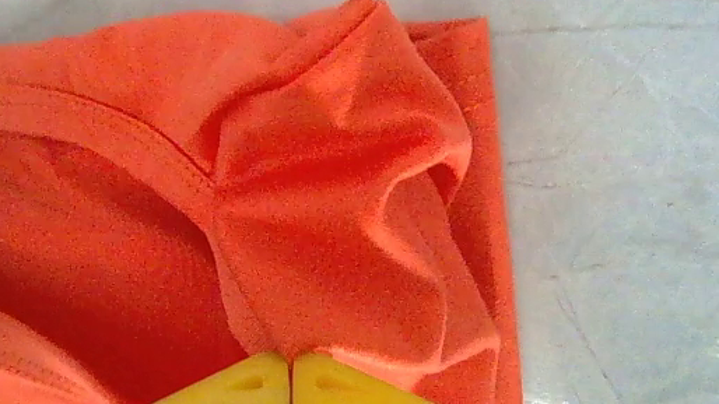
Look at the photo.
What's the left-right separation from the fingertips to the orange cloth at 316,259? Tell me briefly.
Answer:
0.005 m right to line up with the orange cloth at 316,259.
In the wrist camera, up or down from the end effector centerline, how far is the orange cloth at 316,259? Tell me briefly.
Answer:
Looks like 0.009 m up.
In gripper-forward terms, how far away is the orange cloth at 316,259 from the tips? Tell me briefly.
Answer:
0.024 m.
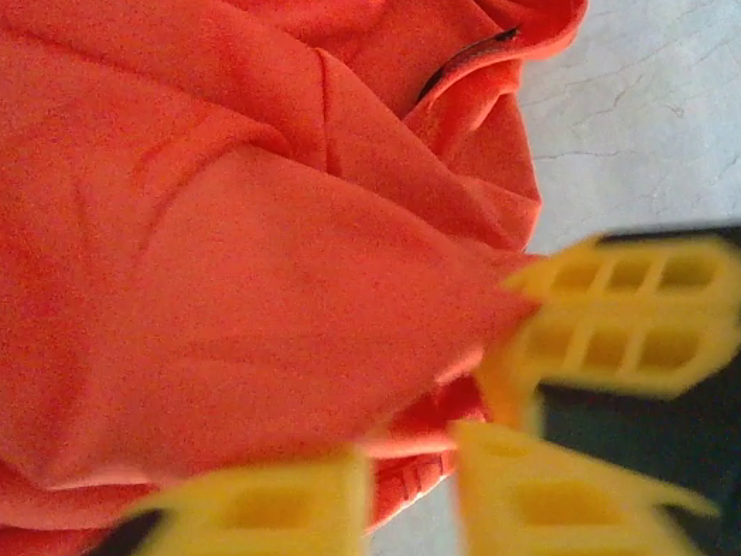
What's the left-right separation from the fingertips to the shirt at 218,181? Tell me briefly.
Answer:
0.040 m left to line up with the shirt at 218,181.
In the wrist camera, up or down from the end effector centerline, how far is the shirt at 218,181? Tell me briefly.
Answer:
Looks like 0.032 m up.
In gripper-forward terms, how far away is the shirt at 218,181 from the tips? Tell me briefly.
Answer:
0.043 m.
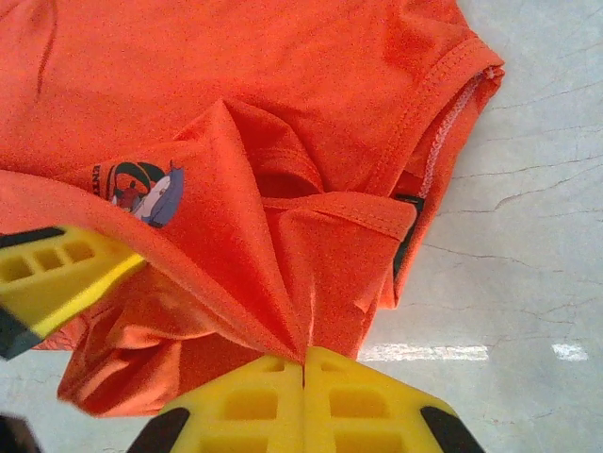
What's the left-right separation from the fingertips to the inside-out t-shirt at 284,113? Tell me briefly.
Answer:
0.008 m left to line up with the inside-out t-shirt at 284,113.
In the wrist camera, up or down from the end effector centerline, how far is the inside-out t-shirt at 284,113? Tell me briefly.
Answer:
Looks like 0.043 m up.
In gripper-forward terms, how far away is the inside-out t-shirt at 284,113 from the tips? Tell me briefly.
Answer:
0.116 m.
